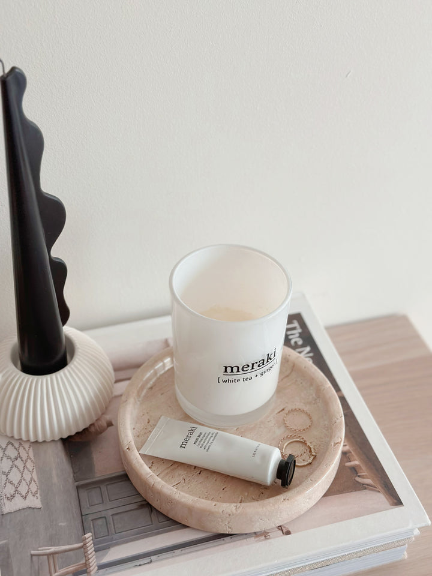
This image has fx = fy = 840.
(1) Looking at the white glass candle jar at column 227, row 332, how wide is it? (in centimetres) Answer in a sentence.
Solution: The width of the white glass candle jar at column 227, row 332 is 7.7 cm.
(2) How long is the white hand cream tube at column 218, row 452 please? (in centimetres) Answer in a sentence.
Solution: Tip to tip, the white hand cream tube at column 218, row 452 measures about 10.1 cm.
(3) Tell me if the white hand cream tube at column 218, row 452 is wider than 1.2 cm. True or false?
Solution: true
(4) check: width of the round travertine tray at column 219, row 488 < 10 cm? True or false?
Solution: false
